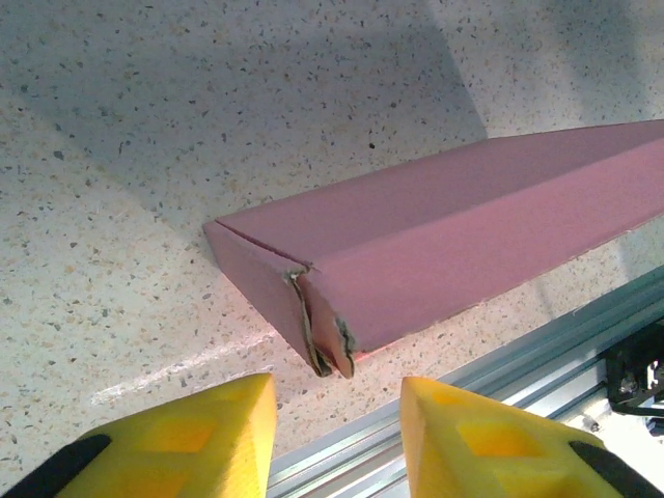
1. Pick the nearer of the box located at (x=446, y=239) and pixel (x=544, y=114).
The box located at (x=446, y=239)
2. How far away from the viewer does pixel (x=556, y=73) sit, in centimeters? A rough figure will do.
30 centimeters
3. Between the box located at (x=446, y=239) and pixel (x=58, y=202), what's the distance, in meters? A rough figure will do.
0.17 meters
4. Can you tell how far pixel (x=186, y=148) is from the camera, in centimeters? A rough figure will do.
20 centimeters
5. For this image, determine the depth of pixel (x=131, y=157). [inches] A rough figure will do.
7 inches
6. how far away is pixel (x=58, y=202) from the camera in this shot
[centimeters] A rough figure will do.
18 centimeters
